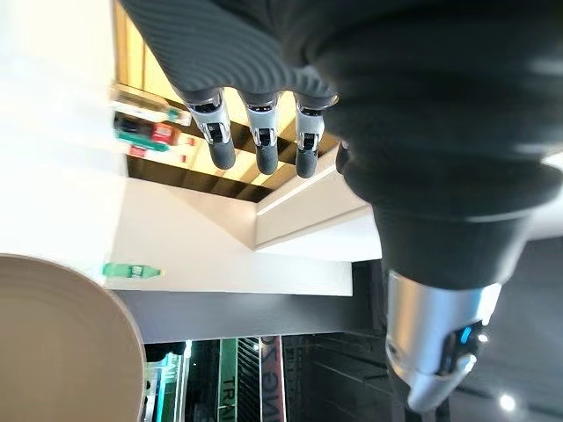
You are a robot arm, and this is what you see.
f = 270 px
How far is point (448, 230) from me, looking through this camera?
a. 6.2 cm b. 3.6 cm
a. 6.2 cm

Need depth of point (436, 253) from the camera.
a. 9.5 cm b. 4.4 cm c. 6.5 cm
c. 6.5 cm

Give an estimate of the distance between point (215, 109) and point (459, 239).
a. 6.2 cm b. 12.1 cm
b. 12.1 cm

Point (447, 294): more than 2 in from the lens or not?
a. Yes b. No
a. Yes

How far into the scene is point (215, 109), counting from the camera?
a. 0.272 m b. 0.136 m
b. 0.136 m

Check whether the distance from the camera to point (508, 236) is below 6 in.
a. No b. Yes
b. Yes

